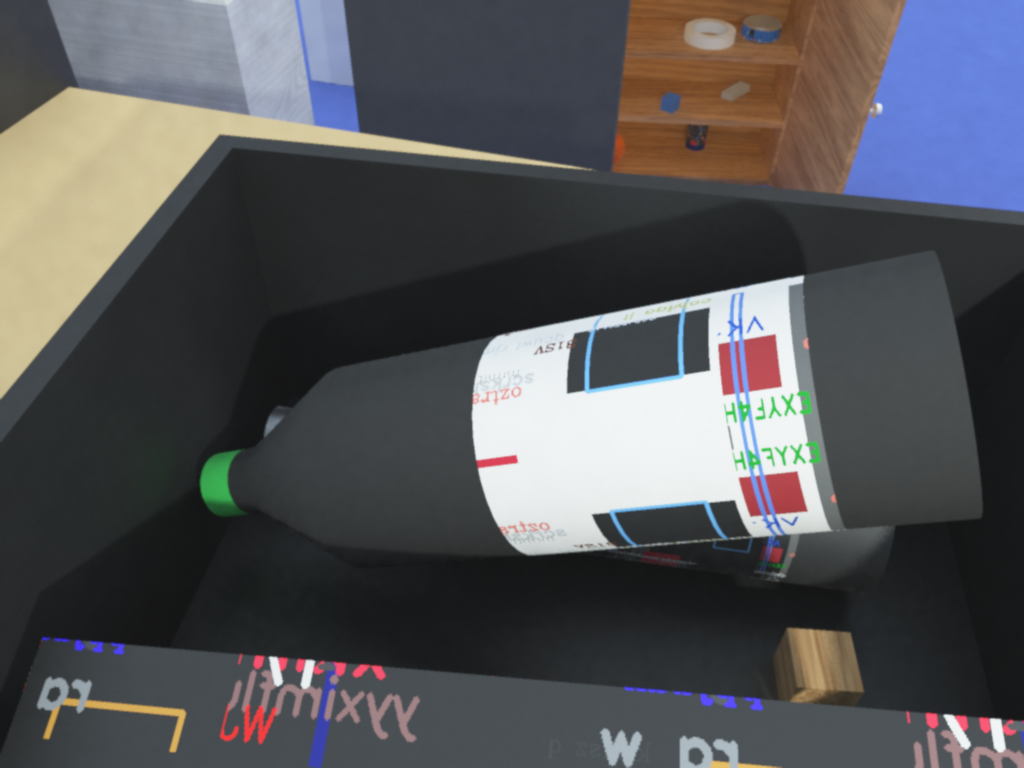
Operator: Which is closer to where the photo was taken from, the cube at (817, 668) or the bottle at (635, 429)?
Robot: The bottle.
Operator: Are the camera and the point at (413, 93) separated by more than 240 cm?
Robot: No.
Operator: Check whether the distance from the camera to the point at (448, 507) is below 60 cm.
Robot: Yes.
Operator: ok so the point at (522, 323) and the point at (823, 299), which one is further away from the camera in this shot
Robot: The point at (522, 323).
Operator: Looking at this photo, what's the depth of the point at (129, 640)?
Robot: 36.3 cm.
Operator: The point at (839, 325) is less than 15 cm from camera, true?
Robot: No.
